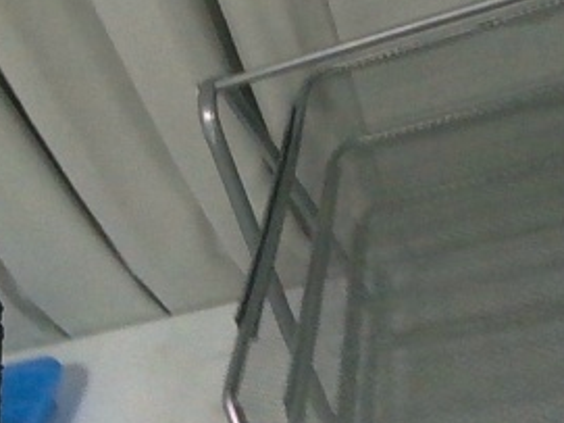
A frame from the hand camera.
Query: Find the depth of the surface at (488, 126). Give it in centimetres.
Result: about 57.9 cm
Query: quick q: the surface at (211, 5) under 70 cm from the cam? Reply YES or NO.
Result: YES
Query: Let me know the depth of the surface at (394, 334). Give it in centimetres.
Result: about 58.3 cm
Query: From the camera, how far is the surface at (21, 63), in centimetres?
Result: about 56.0 cm
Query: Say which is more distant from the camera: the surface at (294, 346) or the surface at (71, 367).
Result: the surface at (71, 367)
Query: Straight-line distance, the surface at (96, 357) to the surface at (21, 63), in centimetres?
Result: about 26.2 cm
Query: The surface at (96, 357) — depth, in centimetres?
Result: about 69.6 cm
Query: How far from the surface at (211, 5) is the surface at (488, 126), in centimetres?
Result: about 20.8 cm
